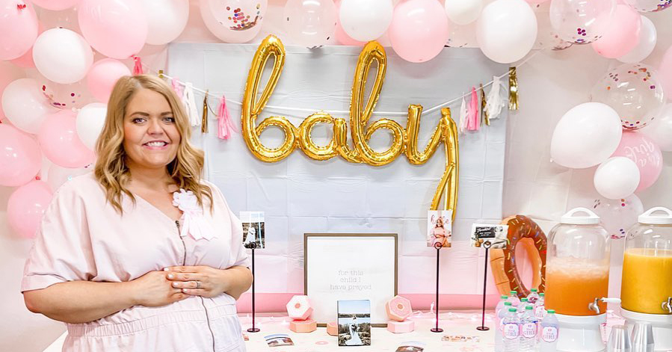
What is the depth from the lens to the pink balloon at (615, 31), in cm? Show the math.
Opposite edges: (635, 11), (605, 57)
Actual size parallel to the image plane ≈ 25.4 cm
Size in pixels = sqrt((635 - 605)^2 + (57 - 11)^2) = 55 px
Focal length ≈ 560 px
Depth = focal length * actual size / size in pixels = 560 * 25.4 / 55 = 258.6 cm
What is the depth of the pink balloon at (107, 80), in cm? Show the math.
Opposite edges: (122, 62), (93, 97)
Actual size parallel to the image plane ≈ 19.7 cm
Size in pixels = sqrt((122 - 93)^2 + (97 - 62)^2) = 45 px
Depth = focal length * actual size / size in pixels = 560 * 19.7 / 45 = 245.2 cm
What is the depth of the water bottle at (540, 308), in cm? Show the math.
Opposite edges: (538, 293), (541, 319)
Actual size parallel to the image plane ≈ 10.9 cm
Size in pixels = sqrt((541 - 538)^2 + (319 - 293)^2) = 26 px
Depth = focal length * actual size / size in pixels = 560 * 10.9 / 26 = 234.8 cm
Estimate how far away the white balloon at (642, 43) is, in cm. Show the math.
Opposite edges: (648, 18), (625, 63)
Actual size parallel to the image plane ≈ 24.1 cm
Size in pixels = sqrt((648 - 625)^2 + (63 - 18)^2) = 51 px
Depth = focal length * actual size / size in pixels = 560 * 24.1 / 51 = 264.6 cm
